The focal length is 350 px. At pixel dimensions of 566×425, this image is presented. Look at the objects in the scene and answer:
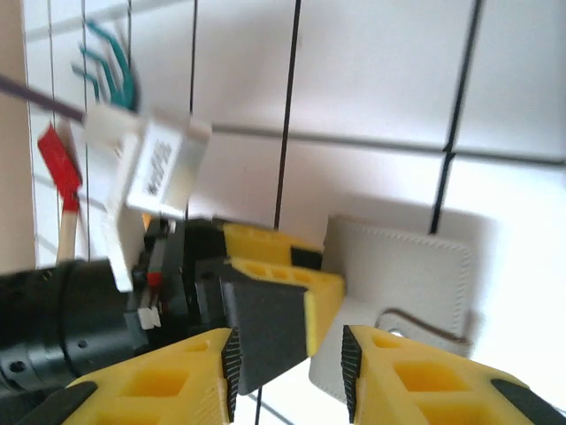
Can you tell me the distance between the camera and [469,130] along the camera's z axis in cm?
15.7

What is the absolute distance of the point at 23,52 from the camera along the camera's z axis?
51.3 centimetres

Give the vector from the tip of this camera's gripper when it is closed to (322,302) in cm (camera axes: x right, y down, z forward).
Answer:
(1.6, 0.5, 6.9)

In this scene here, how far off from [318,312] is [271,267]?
0.098 ft

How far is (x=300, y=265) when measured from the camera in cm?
20.7

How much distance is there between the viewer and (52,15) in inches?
17.01

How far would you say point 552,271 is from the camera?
0.144m

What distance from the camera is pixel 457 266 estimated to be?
0.500 ft

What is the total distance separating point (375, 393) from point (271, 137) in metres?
0.188

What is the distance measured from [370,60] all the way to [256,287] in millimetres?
131

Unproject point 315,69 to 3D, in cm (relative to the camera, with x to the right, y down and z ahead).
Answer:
(1.9, -8.6, 20.4)

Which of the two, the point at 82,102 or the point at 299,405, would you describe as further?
the point at 82,102

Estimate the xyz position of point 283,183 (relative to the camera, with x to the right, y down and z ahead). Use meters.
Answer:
(0.000, -0.021, 0.229)

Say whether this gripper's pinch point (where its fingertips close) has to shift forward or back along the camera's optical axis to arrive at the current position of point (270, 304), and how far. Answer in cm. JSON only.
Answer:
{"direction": "forward", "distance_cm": 5.5}

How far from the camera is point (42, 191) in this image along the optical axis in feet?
1.730

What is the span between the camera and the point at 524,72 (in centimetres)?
14.2

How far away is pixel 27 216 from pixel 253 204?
54.6 cm

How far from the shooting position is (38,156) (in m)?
0.520

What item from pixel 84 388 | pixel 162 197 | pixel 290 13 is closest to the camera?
pixel 84 388

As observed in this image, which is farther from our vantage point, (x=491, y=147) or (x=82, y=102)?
(x=82, y=102)

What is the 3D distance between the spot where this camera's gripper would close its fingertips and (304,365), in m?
0.157

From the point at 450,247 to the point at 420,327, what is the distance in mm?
40

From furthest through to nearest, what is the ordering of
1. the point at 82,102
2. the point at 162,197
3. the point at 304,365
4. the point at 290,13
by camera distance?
the point at 82,102 > the point at 304,365 > the point at 290,13 > the point at 162,197

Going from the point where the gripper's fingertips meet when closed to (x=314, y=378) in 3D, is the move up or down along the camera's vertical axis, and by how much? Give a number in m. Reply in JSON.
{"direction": "down", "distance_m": 0.064}

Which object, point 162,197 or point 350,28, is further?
point 350,28

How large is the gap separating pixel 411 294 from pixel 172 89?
24.7cm

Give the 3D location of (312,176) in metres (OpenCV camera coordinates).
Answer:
(0.018, -0.024, 0.214)
